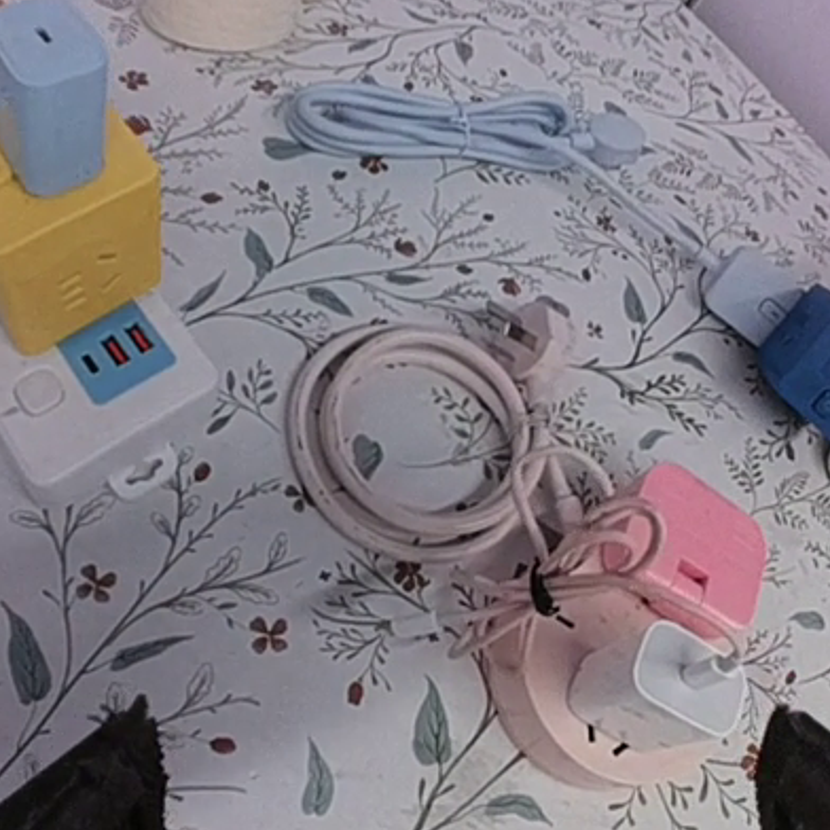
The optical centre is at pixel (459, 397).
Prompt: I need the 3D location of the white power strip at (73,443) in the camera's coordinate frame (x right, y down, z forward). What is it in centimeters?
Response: (-12.5, 1.5, 21.1)

